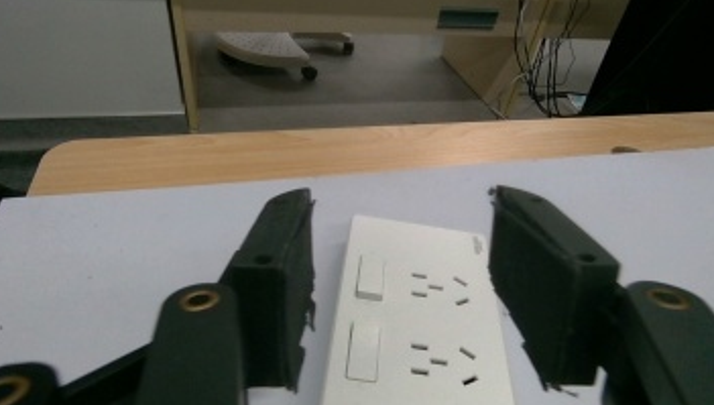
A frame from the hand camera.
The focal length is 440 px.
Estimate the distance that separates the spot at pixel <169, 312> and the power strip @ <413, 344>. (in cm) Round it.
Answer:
The straight-line distance between the spot at pixel <169, 312> and the power strip @ <413, 344> is 16 centimeters.
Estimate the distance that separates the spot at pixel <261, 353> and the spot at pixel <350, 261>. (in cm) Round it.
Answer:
The straight-line distance between the spot at pixel <261, 353> and the spot at pixel <350, 261> is 17 centimeters.
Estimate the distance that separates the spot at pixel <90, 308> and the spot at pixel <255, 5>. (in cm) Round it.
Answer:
The straight-line distance between the spot at pixel <90, 308> and the spot at pixel <255, 5> is 121 centimeters.
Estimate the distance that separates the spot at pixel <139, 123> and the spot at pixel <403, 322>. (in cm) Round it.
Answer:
The straight-line distance between the spot at pixel <139, 123> and the spot at pixel <403, 322> is 136 centimeters.
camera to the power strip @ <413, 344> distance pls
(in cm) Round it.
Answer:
The camera is separated from the power strip @ <413, 344> by 21 centimeters.
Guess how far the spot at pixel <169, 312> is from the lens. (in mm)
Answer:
From the lens, the spot at pixel <169, 312> is about 64 millimeters away.
